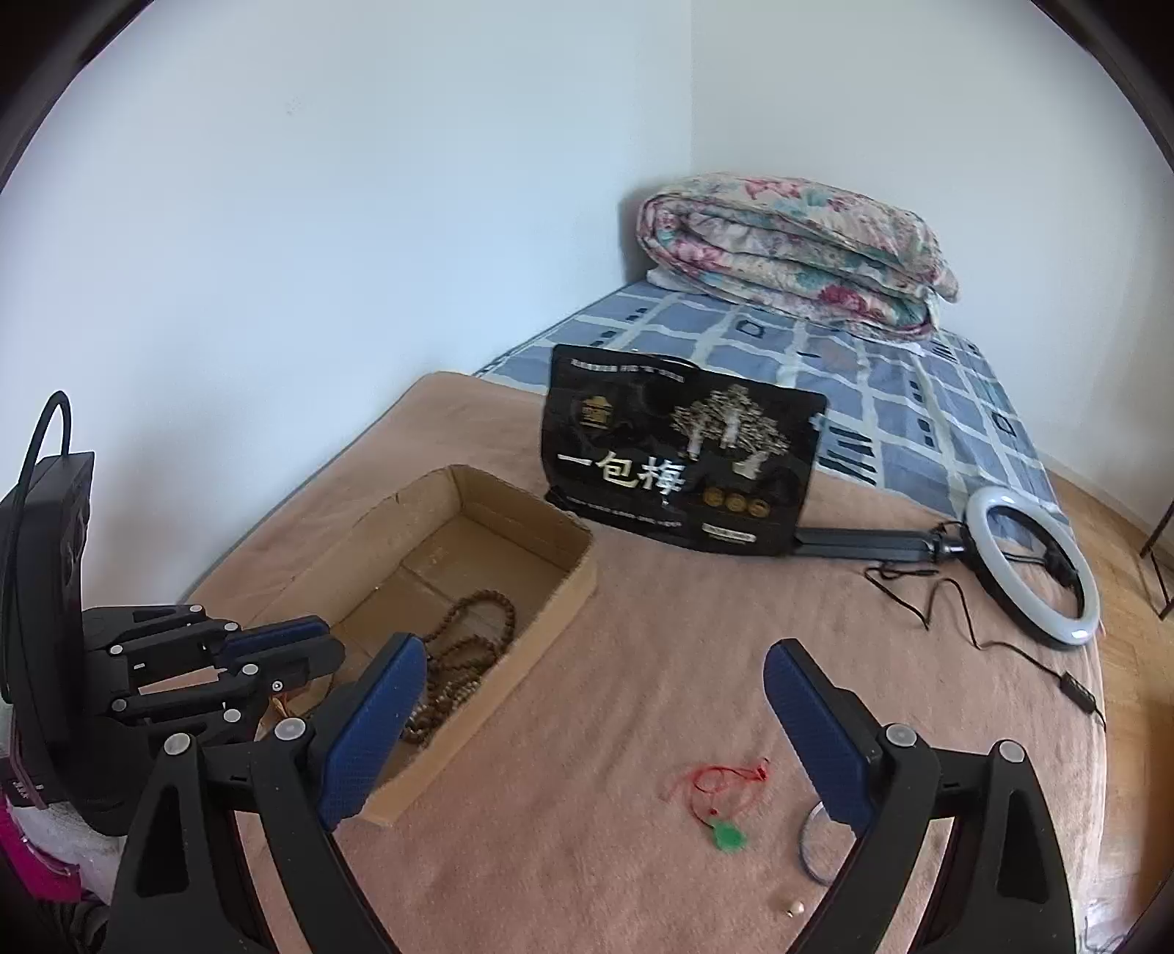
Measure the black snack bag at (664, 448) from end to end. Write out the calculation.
Physical size ≈ 23.0 cm
Opposite edges: (543, 419), (807, 483)
Apparent size = sqrt((807 - 543)^2 + (483 - 419)^2) = 272 px
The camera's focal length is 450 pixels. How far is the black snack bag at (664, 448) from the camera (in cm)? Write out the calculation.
Distance = focal length * physical size / apparent size = 450 * 23.0 / 272 = 38.1 cm
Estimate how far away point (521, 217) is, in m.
0.64
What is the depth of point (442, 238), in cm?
52.8
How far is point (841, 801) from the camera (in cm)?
6.4
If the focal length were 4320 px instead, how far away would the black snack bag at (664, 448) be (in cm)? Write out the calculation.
Distance = focal length * physical size / apparent size = 4320 * 23.0 / 272 = 365.3 cm
